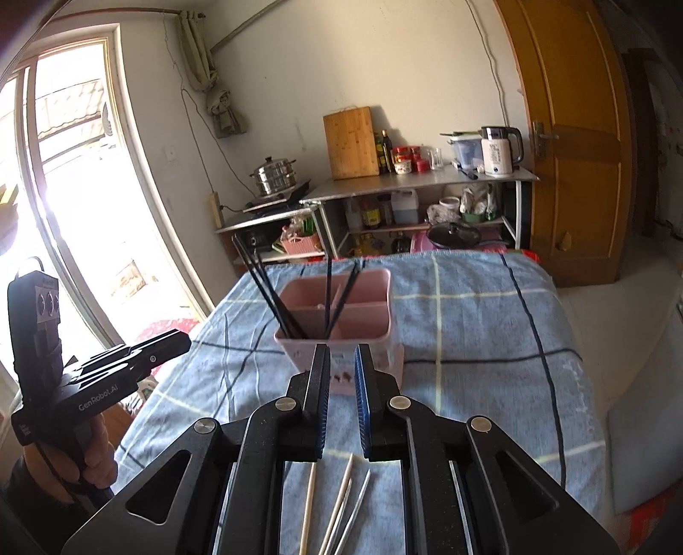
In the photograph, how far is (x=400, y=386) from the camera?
1.092 feet

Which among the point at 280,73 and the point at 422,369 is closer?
the point at 422,369

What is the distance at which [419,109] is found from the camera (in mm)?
1223

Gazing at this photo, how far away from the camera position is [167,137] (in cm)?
110.2

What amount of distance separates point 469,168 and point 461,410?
50.51 inches

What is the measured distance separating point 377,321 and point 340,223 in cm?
130.6

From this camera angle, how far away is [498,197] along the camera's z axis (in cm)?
127.8

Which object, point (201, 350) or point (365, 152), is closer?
point (201, 350)

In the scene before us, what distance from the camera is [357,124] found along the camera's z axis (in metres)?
1.338

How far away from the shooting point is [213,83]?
126.0 centimetres

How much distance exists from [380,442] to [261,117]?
1.946 m

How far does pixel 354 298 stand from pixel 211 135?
1.705 metres

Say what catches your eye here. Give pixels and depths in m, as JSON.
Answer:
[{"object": "counter", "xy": [470, 324], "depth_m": 0.382}]

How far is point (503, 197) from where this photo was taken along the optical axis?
126.0 cm

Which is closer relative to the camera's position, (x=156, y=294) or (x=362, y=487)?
(x=362, y=487)

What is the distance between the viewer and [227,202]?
5.227 feet

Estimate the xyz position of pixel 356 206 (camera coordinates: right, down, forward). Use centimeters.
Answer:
(10.1, -48.9, 155.8)

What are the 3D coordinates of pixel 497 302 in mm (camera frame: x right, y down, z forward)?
(277, 27, 404)
